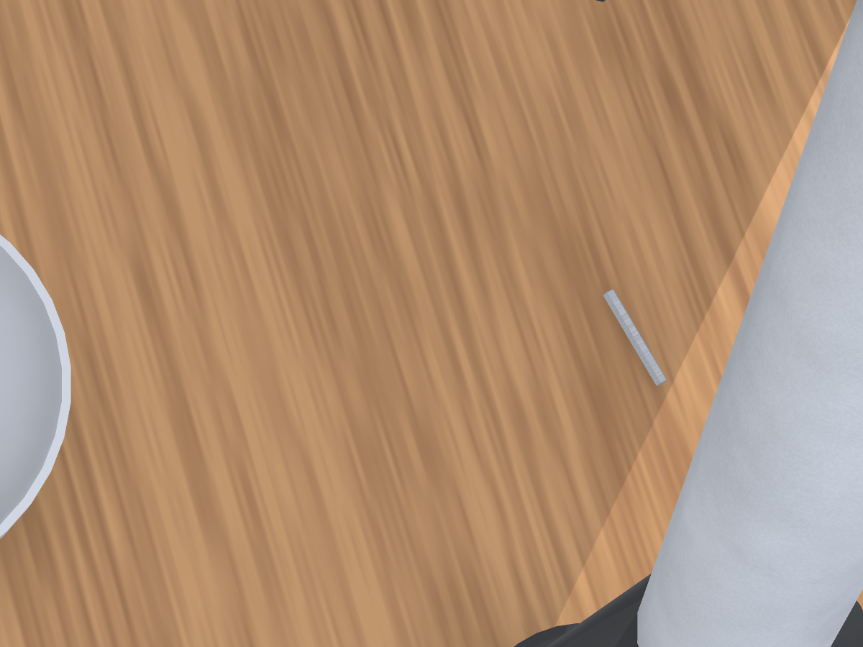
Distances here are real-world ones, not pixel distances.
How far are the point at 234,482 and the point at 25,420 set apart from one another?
0.262 ft

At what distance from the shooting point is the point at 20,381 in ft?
2.68

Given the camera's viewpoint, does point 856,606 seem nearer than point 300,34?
Yes

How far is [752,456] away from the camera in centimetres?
52.0

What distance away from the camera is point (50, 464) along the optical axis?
0.77 m

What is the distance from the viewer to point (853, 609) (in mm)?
659

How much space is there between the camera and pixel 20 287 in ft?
2.64

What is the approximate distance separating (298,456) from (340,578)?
0.05 m

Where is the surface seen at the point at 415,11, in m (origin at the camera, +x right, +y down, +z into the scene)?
(-0.006, -0.121, 0.920)

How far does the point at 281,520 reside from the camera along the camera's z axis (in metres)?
0.84

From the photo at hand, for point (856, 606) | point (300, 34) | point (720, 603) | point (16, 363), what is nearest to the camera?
point (720, 603)

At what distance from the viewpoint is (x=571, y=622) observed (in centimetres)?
85.2

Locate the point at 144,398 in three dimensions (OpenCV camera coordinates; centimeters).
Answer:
(-10.3, 2.7, 84.9)

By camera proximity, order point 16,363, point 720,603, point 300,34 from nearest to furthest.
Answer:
point 720,603, point 16,363, point 300,34

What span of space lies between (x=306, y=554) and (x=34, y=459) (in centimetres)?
10.6

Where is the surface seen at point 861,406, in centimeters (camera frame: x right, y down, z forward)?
(8.7, 1.7, 47.9)

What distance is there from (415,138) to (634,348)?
4.53 inches

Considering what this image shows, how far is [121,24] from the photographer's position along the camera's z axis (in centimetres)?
89.5

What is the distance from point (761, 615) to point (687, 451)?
0.31 metres

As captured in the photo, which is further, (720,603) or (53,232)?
(53,232)

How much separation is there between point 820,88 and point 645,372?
0.14 meters

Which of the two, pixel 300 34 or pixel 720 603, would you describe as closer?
pixel 720 603

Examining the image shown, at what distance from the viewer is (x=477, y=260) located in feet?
2.92
